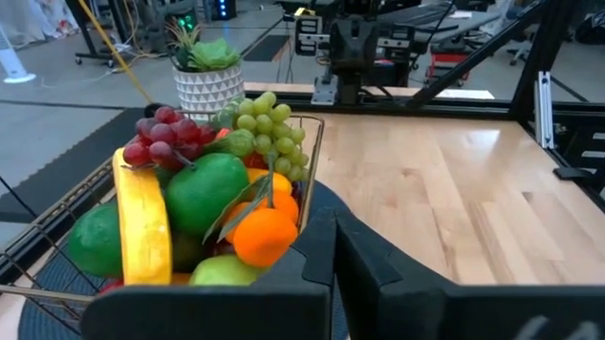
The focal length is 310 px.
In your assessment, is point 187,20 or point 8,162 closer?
point 8,162

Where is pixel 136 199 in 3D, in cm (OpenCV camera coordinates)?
(-13.0, 2.3, 24.1)

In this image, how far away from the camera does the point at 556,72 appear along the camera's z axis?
339.3 centimetres

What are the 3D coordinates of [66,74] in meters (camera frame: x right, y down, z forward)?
(-2.839, -1.143, 3.710)

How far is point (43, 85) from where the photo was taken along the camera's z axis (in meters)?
3.413

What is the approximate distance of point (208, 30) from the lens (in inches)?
198.13

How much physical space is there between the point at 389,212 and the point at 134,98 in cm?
327.0

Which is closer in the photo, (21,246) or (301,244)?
(301,244)

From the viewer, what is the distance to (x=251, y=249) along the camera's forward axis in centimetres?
20.3

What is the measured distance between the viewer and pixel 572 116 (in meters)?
0.628

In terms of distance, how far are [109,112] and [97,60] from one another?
1.888m

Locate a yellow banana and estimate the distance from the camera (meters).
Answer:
(144, 227), 0.227 meters

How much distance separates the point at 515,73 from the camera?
129.11 inches

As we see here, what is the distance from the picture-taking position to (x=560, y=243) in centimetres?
37.6

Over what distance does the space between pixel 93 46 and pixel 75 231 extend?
15.945 feet

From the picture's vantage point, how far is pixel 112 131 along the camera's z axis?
2.444m

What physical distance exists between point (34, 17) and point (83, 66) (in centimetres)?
117.4

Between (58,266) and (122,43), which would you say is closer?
(58,266)
